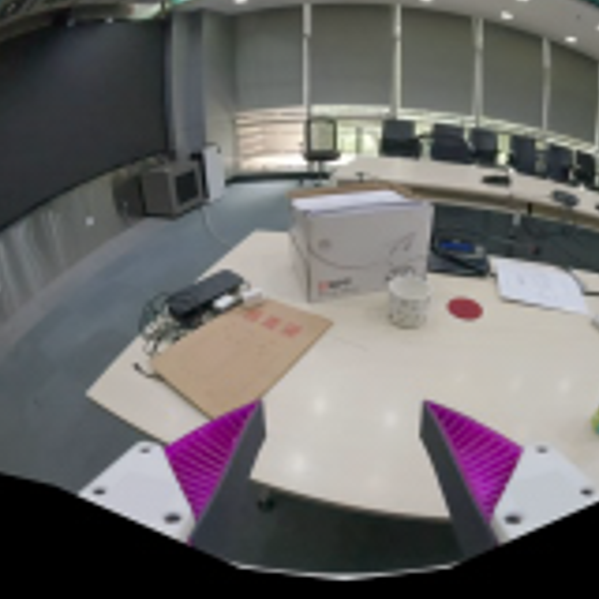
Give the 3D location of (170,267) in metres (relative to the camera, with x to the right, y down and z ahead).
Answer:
(-1.155, -0.268, 2.742)

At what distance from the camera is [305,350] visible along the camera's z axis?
2.139 feet

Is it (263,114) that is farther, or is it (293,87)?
(263,114)

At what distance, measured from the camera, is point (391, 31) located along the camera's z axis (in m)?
3.643

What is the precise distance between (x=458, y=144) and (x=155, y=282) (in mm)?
4232

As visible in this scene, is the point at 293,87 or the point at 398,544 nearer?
the point at 398,544

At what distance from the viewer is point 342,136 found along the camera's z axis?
479.0cm

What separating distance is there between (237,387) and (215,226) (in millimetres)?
3177

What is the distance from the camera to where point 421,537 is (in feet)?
2.951

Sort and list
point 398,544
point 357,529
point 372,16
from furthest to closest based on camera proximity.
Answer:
point 372,16 → point 357,529 → point 398,544

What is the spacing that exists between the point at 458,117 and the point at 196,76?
4.093 m

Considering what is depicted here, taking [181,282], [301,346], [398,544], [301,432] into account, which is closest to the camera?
[301,432]

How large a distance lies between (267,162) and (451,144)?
117.76 inches

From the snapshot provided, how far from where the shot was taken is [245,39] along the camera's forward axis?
4.036 metres

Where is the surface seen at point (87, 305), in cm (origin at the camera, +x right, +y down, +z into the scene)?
(-179.6, 7.0, 231.6)

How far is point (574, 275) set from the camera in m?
0.789

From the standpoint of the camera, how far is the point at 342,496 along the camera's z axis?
39.3cm

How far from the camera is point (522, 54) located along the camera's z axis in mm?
3263

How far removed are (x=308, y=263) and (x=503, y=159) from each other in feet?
17.769

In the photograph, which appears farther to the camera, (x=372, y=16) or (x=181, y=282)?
(x=372, y=16)

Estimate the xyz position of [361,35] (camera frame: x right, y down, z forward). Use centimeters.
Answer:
(79.5, -408.9, 377.4)

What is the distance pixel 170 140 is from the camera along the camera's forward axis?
3880 mm

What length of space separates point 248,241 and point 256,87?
4.672 metres
